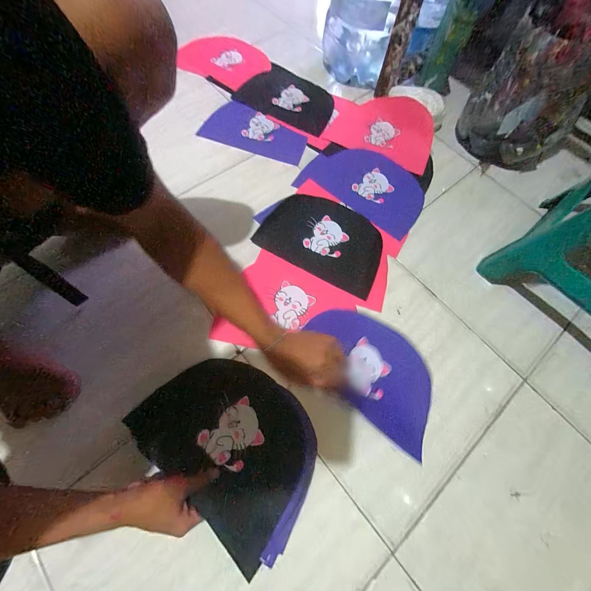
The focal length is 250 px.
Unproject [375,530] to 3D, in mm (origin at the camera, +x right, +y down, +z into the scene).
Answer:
(126, 372, 401)

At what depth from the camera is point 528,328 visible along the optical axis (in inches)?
20.73

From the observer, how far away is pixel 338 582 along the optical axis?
0.373 m

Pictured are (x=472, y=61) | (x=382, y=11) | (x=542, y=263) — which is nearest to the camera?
(x=542, y=263)

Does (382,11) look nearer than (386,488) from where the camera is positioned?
No

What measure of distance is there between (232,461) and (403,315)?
16.59 inches

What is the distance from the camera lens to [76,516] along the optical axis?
29.1 centimetres

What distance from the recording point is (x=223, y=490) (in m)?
0.395

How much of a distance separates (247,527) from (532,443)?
51.6 cm

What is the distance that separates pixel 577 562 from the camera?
0.395m

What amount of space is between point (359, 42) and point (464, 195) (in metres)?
0.510

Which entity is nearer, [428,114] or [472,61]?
[428,114]

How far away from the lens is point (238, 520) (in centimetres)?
37.6

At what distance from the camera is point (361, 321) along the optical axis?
0.526m

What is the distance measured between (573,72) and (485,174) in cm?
22.7

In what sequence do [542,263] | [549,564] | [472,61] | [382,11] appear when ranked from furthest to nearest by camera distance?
[472,61], [382,11], [542,263], [549,564]

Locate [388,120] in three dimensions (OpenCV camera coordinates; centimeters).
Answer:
(26.9, -50.9, 73.6)

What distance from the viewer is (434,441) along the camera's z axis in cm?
44.0

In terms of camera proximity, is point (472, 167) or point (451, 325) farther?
point (472, 167)

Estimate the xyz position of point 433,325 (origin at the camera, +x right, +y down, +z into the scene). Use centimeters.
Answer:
(28.6, 6.2, 52.5)

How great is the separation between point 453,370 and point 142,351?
63.6cm

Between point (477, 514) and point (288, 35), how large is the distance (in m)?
1.502

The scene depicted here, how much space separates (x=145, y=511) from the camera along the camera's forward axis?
32.2 cm
